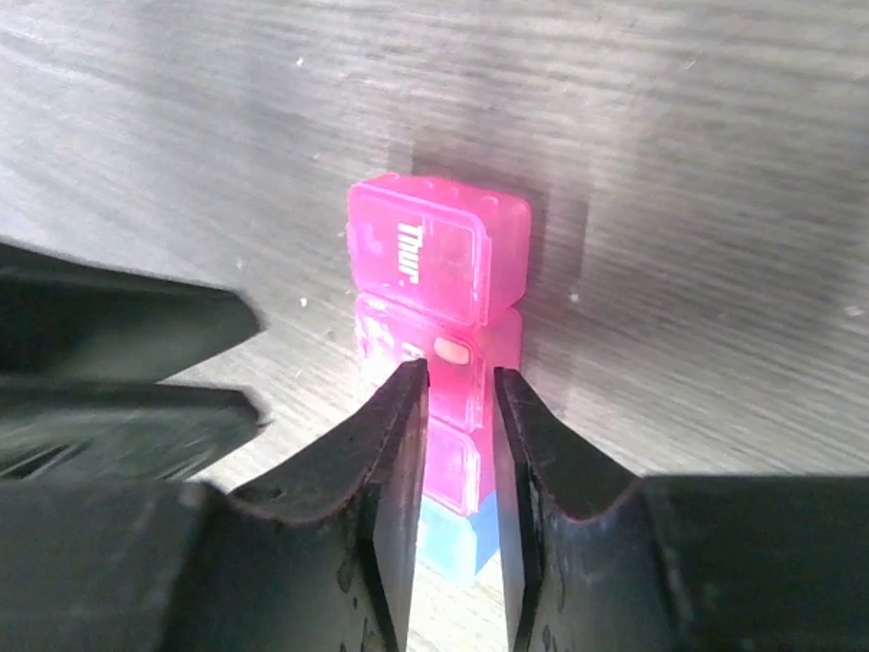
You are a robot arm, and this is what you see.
Query: Could you estimate how far the pill box near [436, 231] is from the fingertips of the gripper? Report lengths in centimetres. Format: JSON
Result: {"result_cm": 3.9}
